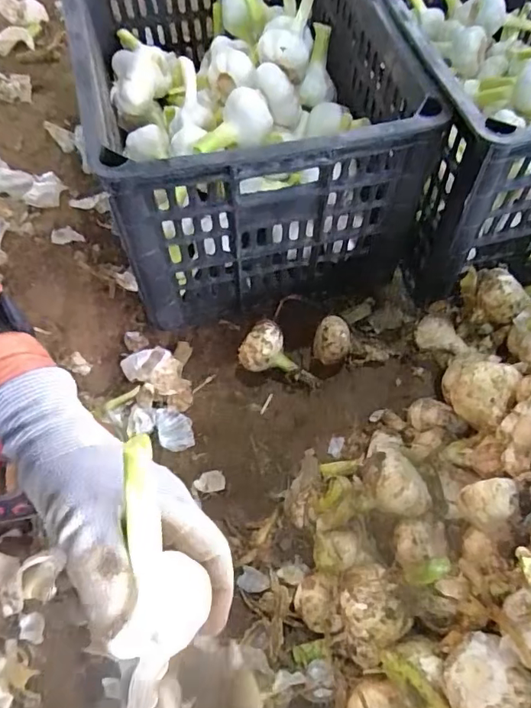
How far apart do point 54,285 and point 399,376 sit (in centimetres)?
42.8

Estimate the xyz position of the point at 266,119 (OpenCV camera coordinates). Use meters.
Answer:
(0.002, -0.247, 0.546)

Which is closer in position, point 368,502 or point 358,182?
point 368,502

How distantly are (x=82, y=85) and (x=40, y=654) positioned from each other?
0.497 m

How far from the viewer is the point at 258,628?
1.353 ft

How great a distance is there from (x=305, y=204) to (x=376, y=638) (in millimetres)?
364

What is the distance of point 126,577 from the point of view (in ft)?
0.738

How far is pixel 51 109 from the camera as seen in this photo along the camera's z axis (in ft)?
2.630

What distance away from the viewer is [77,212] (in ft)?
2.280

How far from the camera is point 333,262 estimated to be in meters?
0.573

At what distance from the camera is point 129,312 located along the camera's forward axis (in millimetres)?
598

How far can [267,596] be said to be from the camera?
0.428 m

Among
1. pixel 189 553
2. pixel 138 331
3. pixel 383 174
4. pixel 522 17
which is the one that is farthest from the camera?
pixel 522 17

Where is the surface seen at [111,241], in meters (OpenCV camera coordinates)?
(-0.195, -0.141, 0.654)

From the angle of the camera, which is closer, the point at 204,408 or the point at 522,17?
the point at 204,408

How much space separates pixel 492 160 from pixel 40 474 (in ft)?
1.317

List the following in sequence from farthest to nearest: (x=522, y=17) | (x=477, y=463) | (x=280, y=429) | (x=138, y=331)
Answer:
(x=522, y=17) > (x=138, y=331) > (x=280, y=429) > (x=477, y=463)

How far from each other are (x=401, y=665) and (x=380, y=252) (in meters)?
0.415

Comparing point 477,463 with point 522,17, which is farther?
point 522,17

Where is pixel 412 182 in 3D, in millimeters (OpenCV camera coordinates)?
(144, -165, 492)

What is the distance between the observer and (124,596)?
22.1 centimetres

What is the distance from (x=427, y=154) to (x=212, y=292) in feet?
0.857

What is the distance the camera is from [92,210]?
691mm
